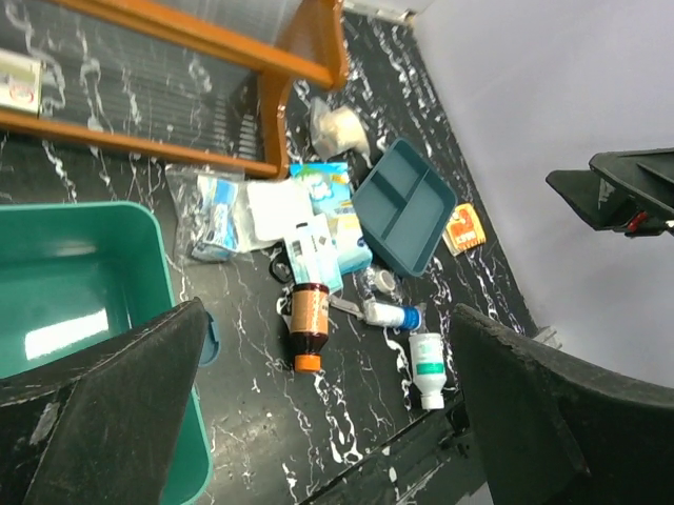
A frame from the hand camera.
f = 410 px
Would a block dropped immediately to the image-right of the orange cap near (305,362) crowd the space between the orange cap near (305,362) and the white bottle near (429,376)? yes
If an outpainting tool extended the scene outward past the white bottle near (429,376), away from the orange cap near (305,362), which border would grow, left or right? right
